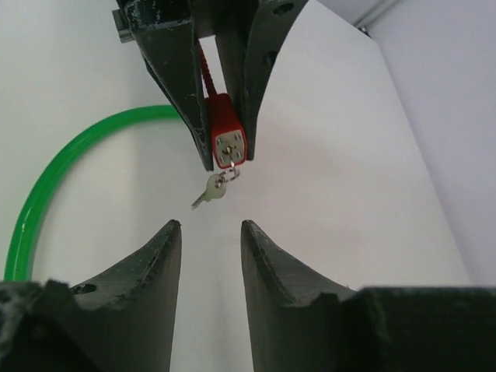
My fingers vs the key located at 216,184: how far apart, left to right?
Right 0.4 centimetres
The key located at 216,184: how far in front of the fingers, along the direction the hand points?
Approx. 4.6 centimetres
